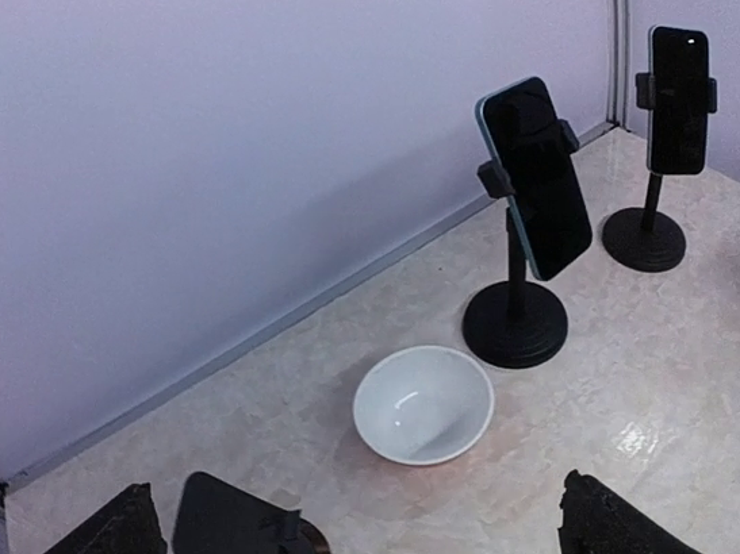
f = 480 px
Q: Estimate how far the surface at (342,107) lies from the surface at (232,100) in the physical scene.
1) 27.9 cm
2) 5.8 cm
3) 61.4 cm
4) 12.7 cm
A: 4)
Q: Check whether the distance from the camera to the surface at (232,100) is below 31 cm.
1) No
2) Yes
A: 1)
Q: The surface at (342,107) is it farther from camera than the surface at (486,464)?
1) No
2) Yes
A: 2)
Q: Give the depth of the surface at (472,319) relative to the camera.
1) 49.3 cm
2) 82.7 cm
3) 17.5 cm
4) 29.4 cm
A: 1)
